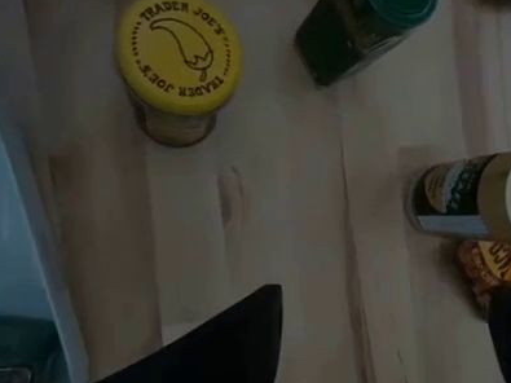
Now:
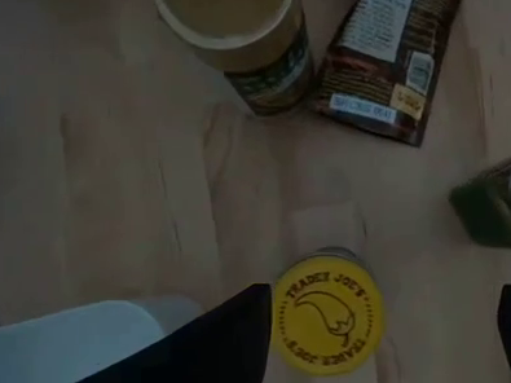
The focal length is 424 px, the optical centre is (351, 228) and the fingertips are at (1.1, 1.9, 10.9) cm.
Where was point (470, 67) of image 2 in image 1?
out of view
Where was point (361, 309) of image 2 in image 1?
[220, 48]
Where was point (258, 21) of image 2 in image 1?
out of view
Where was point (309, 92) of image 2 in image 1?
out of view
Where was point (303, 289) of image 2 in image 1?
[159, 14]
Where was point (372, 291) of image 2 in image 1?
[231, 33]
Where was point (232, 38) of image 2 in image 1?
out of view
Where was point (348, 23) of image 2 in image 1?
out of view
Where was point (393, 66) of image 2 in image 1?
out of view
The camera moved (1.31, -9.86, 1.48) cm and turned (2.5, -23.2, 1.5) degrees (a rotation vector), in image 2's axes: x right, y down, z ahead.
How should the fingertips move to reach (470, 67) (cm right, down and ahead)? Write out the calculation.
Match in image 1: out of view, so can't triangulate
Depth by eye ~ 28.1 cm
Right of the camera = (x - centre x) * depth / focal length = (470 - 351) * 28.1 / 424 = 7.9 cm
Down from the camera = (y - centre y) * depth / focal length = (67 - 228) * 28.1 / 424 = -10.7 cm
From the fingertips = (right, down, depth) - fingertips = (7.9, -10.7, 28.1) - (1.1, 1.9, 10.9) = (6.8, -12.6, 17.2) cm
Would closing now pinch that exact spot? no
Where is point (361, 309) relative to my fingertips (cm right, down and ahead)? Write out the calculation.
Match in image 1: (220, 48)
Lens distortion: small
With the camera's turn undone = (220, 48) rotated by (-2.5, 23.2, -1.5) degrees = (392, 78)
Parallax in y = 78 - 309 = -231 px
Pixels from centre = 78 - 228 = -150 px
Depth = (focal length * move down - pixels from centre * move ahead) / parallax = (424 * (-9.86) - (-150) * 1.48) / (-231) = (-4180.64 - (-222)) / (-231) = -3958.64 / (-231) = 17.1 cm
Right of the camera = (x - centre x) * depth / focal length = (361 - 351) * 17.1 / 424 = 0.4 cm
Down from the camera = (y - centre y) * depth / focal length = (309 - 228) * 17.1 / 424 = 3.3 cm
From the fingertips = (right, down, depth) - fingertips = (0.4, 3.3, 17.1) - (1.1, 1.9, 10.9) = (-0.7, 1.4, 6.2) cm
Would closing now pinch that exact spot? no
